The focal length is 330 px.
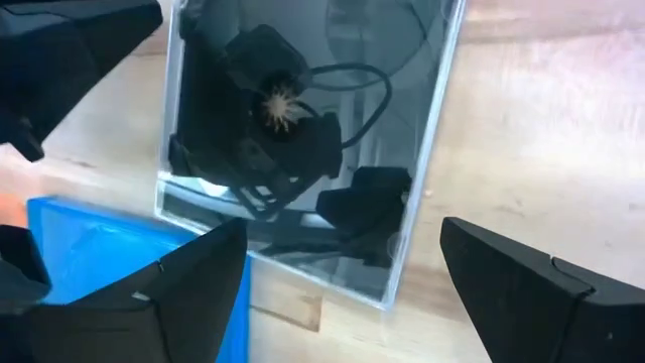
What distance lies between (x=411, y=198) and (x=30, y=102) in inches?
5.88

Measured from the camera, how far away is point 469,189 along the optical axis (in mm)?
116

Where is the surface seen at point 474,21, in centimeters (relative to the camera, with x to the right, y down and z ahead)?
(5.2, -5.3, 10.9)

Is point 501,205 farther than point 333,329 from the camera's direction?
No

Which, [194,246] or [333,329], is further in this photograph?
[333,329]

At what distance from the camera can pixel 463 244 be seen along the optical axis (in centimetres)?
9.3

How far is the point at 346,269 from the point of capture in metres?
0.14

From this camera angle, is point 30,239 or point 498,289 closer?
point 498,289

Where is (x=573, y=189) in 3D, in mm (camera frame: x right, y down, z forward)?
(81, 3, 103)

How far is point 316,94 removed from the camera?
0.14 metres

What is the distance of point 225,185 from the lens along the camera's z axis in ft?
0.52

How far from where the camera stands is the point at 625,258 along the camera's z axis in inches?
3.93

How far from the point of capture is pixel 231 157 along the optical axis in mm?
157

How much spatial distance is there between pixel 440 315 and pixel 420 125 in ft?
0.24

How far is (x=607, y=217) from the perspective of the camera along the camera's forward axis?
10.1 centimetres

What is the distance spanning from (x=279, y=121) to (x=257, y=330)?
104 mm

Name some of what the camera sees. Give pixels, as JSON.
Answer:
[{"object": "clear jewel case", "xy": [301, 141]}]

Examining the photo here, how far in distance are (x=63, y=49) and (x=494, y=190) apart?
6.43 inches
